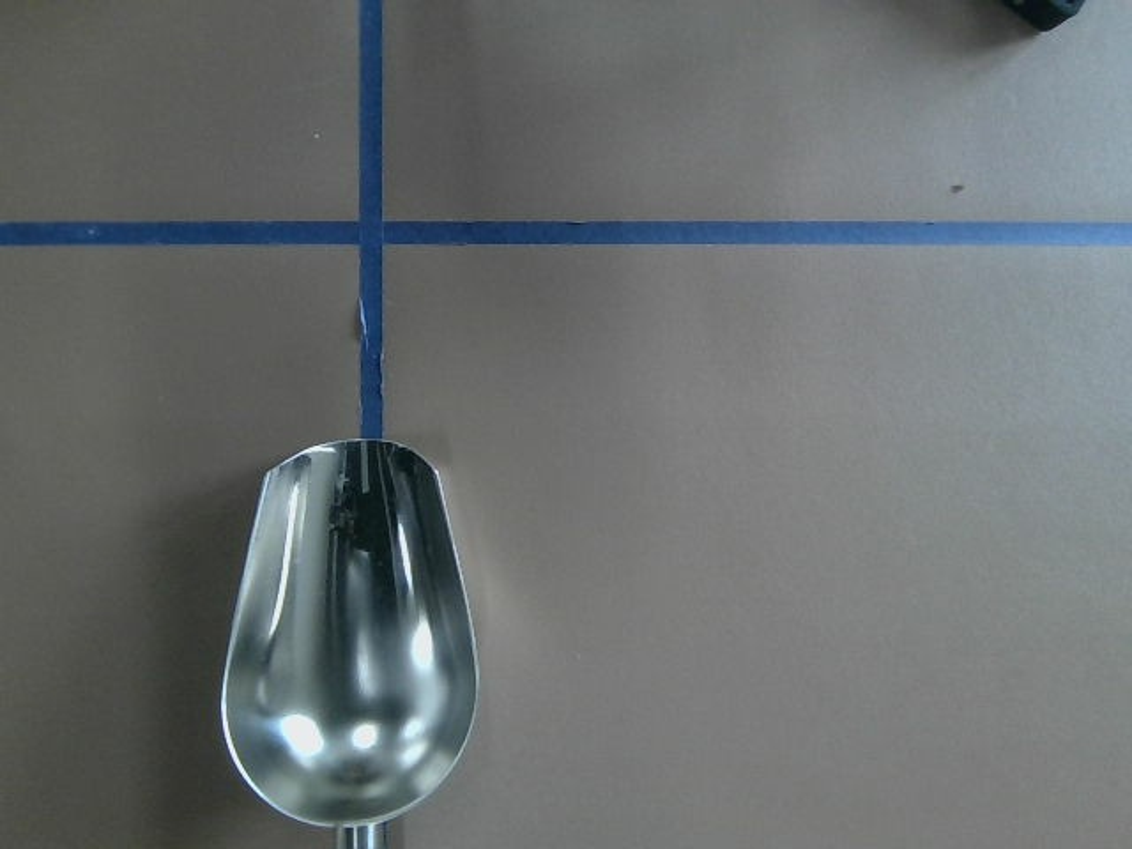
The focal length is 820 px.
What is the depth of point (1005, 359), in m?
0.37
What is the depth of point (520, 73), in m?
0.36
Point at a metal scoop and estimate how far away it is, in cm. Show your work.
Pixel: (349, 637)
Endpoints: (230, 633), (473, 633)
Apparent size = 473 - 230 = 243 px
True size: about 9.5 cm
Depth = focal length * true size / apparent size = 820 * 9.5 / 243 = 32.1 cm
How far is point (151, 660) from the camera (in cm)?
35.0
